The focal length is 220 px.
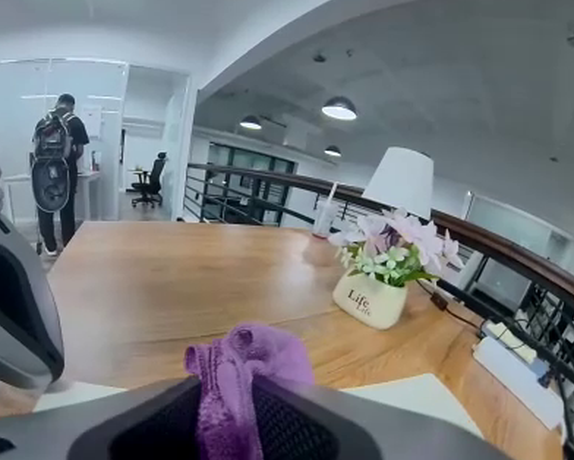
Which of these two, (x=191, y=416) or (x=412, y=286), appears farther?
(x=412, y=286)

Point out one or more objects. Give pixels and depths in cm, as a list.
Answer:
- cloth (237, 403): 8.0 cm

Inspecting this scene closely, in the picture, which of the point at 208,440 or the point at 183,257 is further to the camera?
the point at 183,257

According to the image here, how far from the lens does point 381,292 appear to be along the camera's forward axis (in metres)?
0.364

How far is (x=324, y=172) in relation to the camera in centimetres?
713.0

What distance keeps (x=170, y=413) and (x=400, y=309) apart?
413 mm

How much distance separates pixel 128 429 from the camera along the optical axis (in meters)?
0.036

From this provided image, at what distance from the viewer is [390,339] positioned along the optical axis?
0.346 metres

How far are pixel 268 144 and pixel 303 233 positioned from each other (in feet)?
19.936

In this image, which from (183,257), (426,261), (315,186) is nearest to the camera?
(426,261)

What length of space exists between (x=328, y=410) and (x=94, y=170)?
3.771 meters

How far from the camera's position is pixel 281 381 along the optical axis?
0.091 metres

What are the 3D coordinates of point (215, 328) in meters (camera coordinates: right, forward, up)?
(-0.088, 0.256, -0.127)

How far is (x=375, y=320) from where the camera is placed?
36.3 cm

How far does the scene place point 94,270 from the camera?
0.960ft

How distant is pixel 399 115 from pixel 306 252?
5.444 meters

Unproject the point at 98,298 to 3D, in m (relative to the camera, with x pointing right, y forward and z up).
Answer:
(-0.266, 0.233, -0.091)

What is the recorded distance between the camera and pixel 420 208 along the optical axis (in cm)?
65.6
